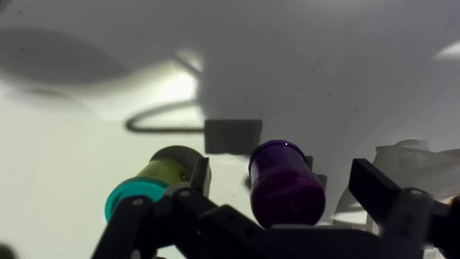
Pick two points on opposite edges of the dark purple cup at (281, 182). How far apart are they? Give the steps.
Actual size ≈ 4.0 cm
Endpoints: (251, 185), (319, 180)
Size in pixels = √((319 − 251)² + (185 − 180)²) = 68 px
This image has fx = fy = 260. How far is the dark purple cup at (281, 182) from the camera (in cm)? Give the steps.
Depth = focal length × actual size / size in pixels = 260 × 4.0 / 68 = 15.3 cm
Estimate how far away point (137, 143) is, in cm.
21.1
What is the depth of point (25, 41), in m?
0.190
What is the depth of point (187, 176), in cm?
20.7
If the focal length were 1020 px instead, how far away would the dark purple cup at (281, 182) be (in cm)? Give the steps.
Depth = focal length × actual size / size in pixels = 1020 × 4.0 / 68 = 60.0 cm
